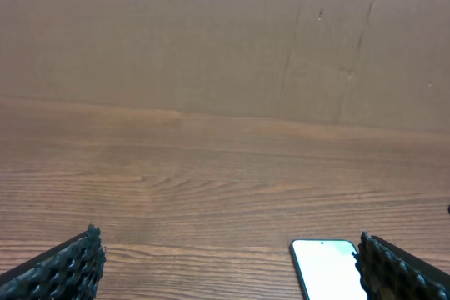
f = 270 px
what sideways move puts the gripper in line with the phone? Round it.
4 inches right
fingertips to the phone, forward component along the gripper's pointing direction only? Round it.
6 inches
